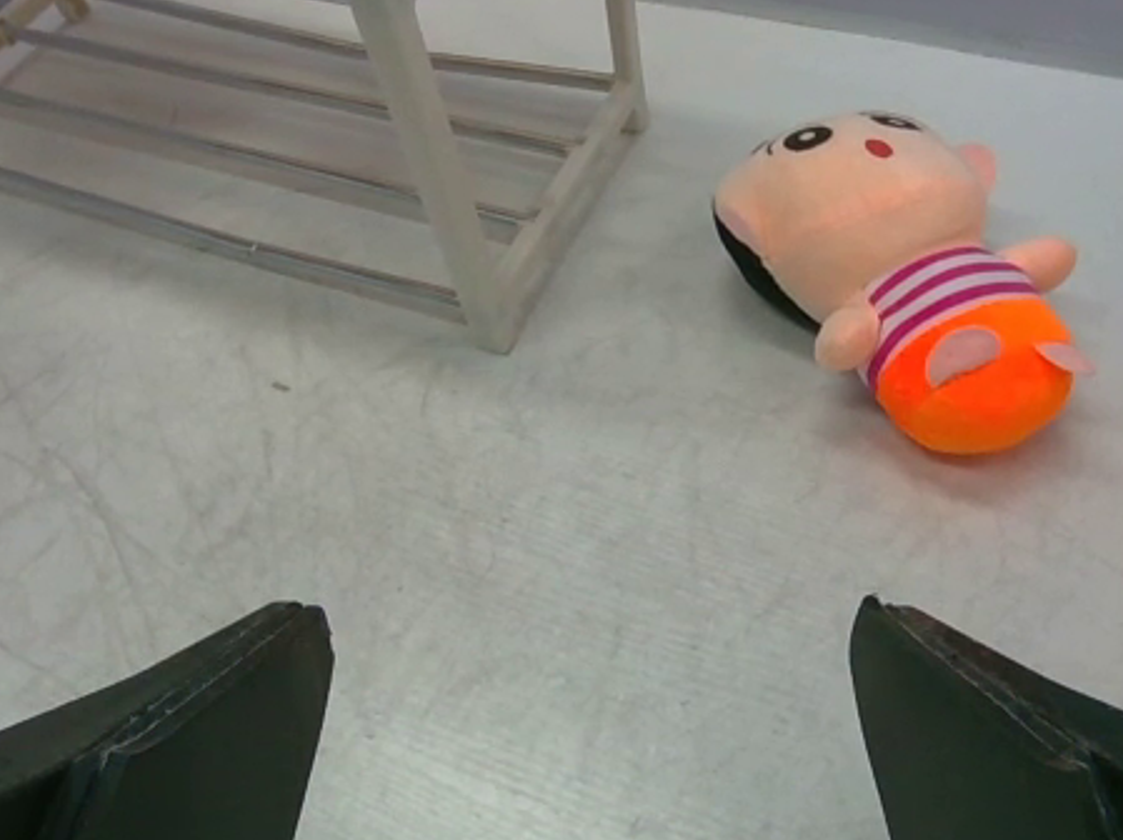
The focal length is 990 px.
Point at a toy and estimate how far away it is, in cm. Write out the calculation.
Pixel: (854, 216)
Edges: (795, 131), (1048, 421)
Size in pixels = sqrt((1048 - 795)^2 + (421 - 131)^2) = 385 px
Physical size ≈ 16.2 cm
Distance = focal length * physical size / size in pixels = 990 * 16.2 / 385 = 41.7 cm
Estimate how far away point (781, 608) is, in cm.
40.1
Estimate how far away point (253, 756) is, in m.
0.12
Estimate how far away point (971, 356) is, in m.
0.37
